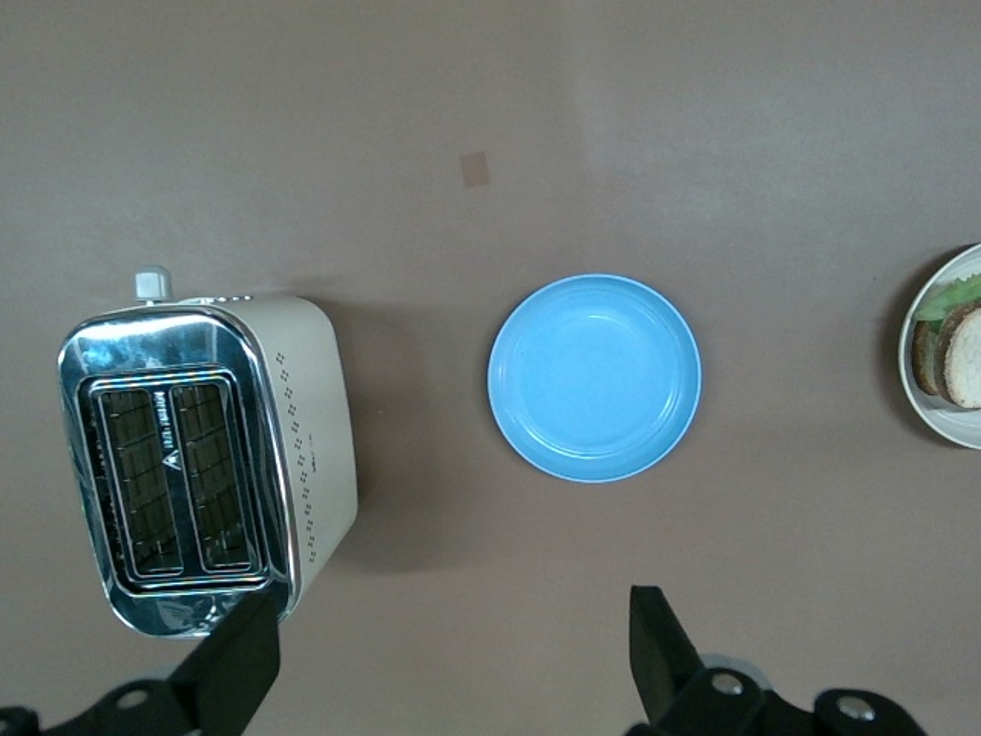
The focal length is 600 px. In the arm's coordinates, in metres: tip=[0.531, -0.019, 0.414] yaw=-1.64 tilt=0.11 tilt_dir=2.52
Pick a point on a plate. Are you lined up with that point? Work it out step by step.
Plate: at (593, 374)
Going straight down, the gripper lands at: (509, 361)
Error right in the image ~ 0.080 m
Error up in the image ~ -0.014 m
Image right, in the arm's axes = (cos(yaw), sin(yaw)) = (cos(-1.64), sin(-1.64)) = (-0.069, -0.998)
Image up, in the arm's axes = (-sin(yaw), cos(yaw)) = (0.998, -0.069)
Move = error right * image right + error up * image up = 0.080 * (-0.069, -0.998) + (-0.014) * (0.998, -0.069) = (-0.019, -0.079) m
Target = tip + move = (0.531, -0.019) + (-0.019, -0.079) = (0.512, -0.098) m
Length of the move = sqrt((-0.019)**2 + (-0.079)**2) = 0.081 m
Lined up (within 0.02 m)? 0.081 >= 0.02, so no
